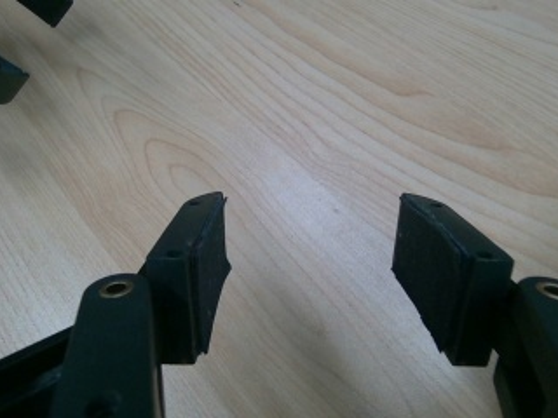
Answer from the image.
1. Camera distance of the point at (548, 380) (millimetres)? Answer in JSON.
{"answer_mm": 55}
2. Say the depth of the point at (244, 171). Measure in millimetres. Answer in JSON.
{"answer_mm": 179}
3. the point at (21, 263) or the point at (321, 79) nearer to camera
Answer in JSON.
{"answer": "point at (21, 263)"}
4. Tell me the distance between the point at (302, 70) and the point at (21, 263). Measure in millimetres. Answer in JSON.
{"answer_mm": 167}
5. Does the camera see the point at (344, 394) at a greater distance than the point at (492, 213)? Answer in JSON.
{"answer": false}
